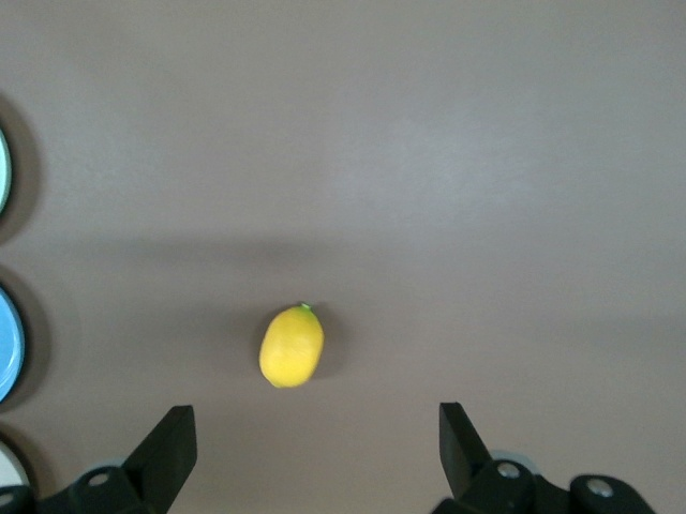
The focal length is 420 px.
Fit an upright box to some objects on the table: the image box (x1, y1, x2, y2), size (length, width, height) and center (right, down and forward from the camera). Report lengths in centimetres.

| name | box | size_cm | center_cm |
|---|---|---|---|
| yellow lemon | [259, 304, 324, 388] | [8.1, 5.9, 6.0] | [-5.2, 9.2, 44.7] |

